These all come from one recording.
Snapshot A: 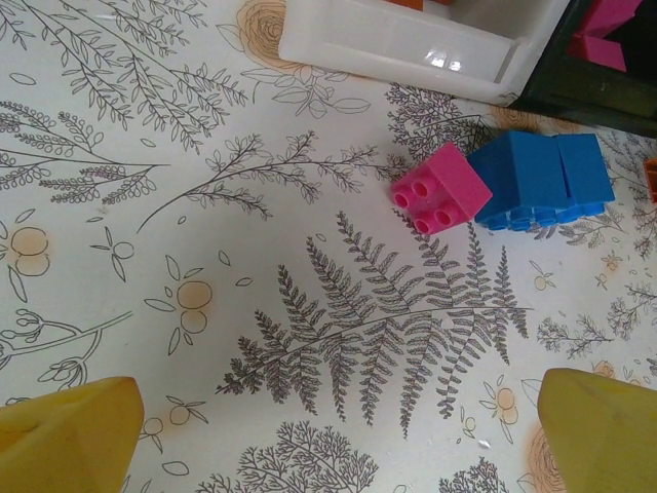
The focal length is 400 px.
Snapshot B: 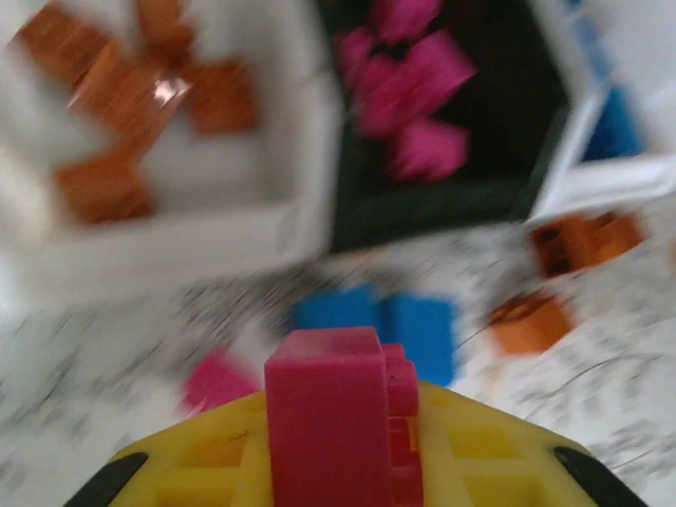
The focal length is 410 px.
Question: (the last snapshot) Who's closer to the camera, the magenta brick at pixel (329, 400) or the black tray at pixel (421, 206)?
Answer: magenta brick

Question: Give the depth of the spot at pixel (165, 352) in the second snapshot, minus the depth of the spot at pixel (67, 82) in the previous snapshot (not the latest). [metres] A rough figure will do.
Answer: 0.03

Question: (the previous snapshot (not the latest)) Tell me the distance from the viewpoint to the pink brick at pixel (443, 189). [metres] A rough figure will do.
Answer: 0.17

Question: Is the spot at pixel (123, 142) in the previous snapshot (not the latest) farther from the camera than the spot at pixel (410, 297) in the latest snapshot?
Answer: no

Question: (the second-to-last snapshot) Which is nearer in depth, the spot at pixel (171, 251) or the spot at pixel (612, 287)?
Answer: spot at pixel (171, 251)

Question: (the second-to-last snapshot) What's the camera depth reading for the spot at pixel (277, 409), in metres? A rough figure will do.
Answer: 0.16

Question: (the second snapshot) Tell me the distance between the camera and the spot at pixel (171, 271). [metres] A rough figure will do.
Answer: 0.16

